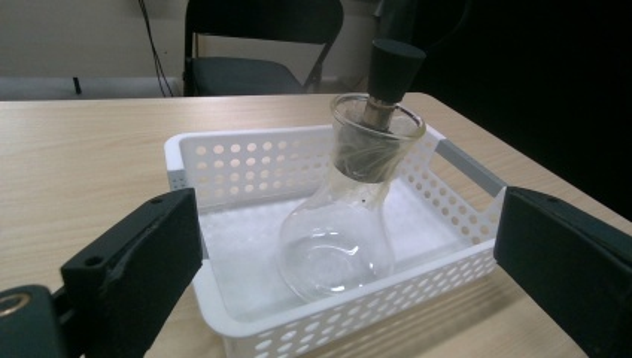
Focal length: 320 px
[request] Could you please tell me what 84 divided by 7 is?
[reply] 84 divided by 7 is 12.
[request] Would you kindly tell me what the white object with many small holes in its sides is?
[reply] It is a plastic basket.
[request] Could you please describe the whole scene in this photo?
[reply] A clear glass vessel with a dark-topped stopper sits in a white perforated plastic basket on a light wooden table. Two dark gripper fingers reach in from the left and right edges of the view. Behind the table there is a dark chair near a pale wall, with a black area to the right.
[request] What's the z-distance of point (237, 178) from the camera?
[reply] 29.3 centimeters.
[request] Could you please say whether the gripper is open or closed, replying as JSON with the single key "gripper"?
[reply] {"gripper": "open"}
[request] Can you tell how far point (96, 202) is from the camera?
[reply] 28.0 centimeters.
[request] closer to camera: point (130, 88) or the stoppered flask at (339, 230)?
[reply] The stoppered flask at (339, 230).
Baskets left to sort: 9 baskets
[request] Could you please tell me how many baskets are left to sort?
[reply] 9 baskets
